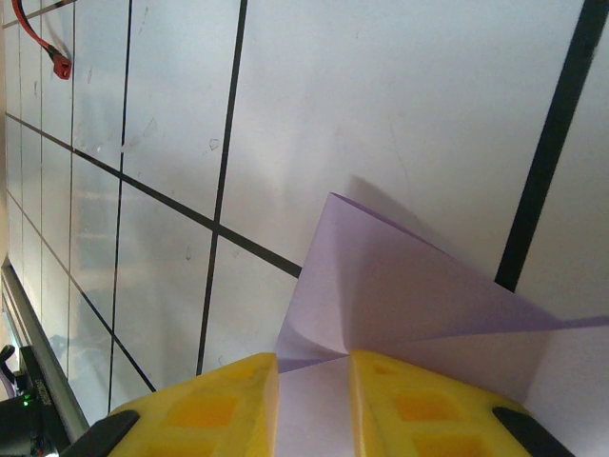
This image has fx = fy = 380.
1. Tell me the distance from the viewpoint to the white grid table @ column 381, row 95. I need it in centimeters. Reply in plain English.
Depth: 8.9 centimeters.
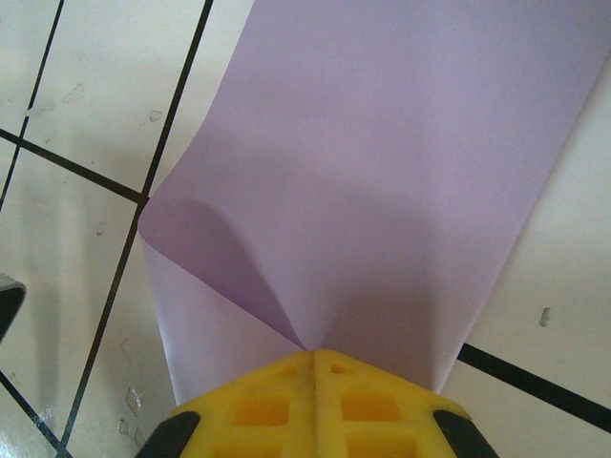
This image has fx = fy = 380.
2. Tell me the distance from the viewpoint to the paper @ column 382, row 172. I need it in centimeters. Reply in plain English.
Depth: 9.4 centimeters.
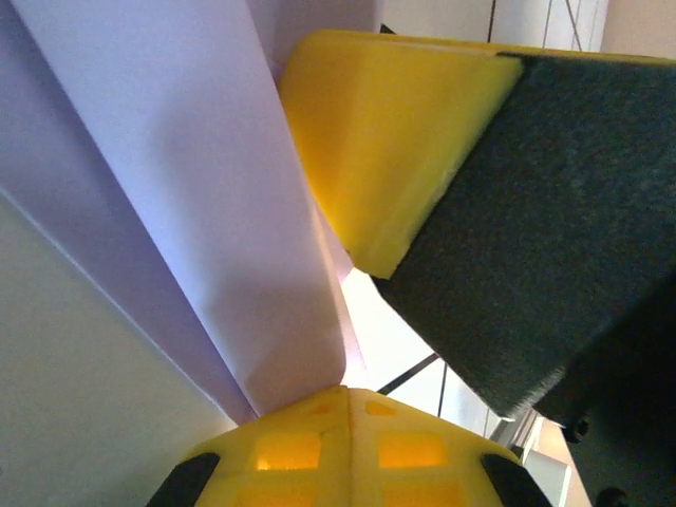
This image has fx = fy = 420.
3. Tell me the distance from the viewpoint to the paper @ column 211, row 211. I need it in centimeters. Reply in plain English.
Depth: 5.8 centimeters.
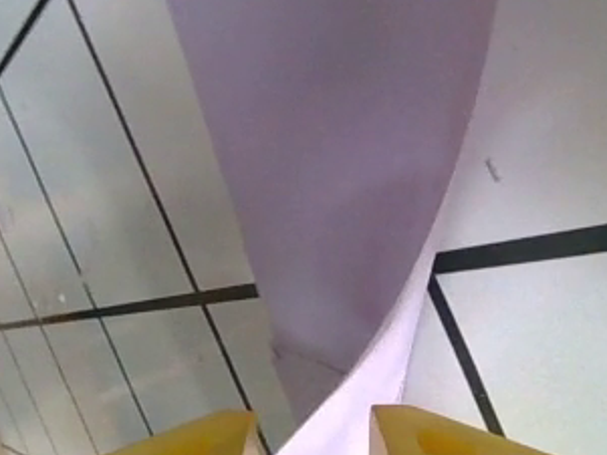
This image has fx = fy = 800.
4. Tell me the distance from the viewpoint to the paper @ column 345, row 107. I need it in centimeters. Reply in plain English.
Depth: 14.4 centimeters.
